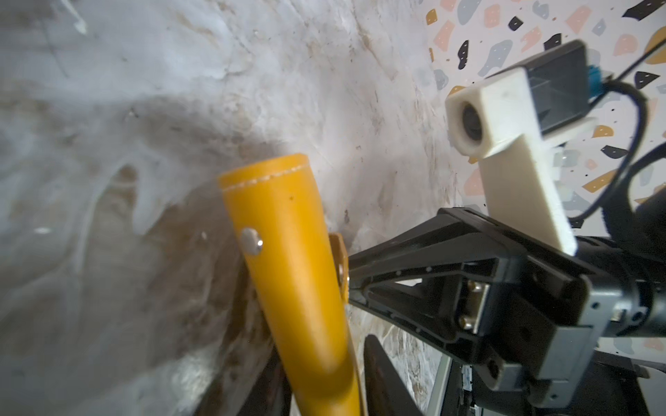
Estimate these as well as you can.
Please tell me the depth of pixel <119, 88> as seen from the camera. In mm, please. Estimated at 77 mm.
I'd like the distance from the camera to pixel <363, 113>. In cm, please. About 20.1 cm.
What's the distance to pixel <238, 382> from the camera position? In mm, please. 94 mm, roughly.
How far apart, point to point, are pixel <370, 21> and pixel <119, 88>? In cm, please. approx 24.3 cm
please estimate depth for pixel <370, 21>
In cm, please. Depth: 23.7 cm.
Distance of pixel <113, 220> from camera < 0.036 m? no
